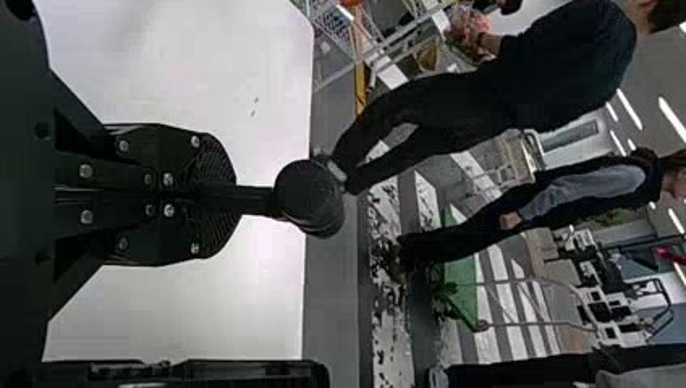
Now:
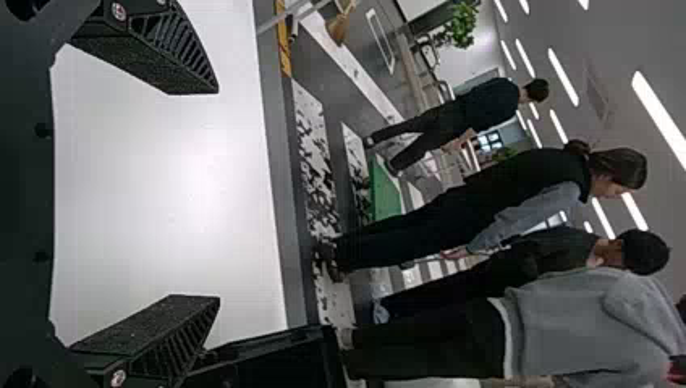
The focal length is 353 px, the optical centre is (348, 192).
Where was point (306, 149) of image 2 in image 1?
[375, 195]
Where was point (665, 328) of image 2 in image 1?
out of view
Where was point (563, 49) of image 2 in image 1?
[679, 98]
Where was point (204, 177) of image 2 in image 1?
hidden
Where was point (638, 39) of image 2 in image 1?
out of view
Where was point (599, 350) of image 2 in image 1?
out of view
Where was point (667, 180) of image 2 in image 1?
out of view
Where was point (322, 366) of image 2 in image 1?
out of view
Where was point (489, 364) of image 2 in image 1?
out of view
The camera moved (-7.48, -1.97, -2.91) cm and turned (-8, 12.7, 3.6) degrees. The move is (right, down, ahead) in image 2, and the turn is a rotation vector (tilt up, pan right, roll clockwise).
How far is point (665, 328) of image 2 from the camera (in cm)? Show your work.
Match in image 1: out of view, so can't triangulate
Depth: about 127.6 cm
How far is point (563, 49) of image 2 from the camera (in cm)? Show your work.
Match in image 1: (679, 98)
Lens distortion: small
Corrected for the turn = (679, 98) rotated by (8, -12.7, -3.6) degrees = (560, 46)
Disparity in x = 560 - 563 = -3 px, too small to triangulate
Depth: about 532.6 cm
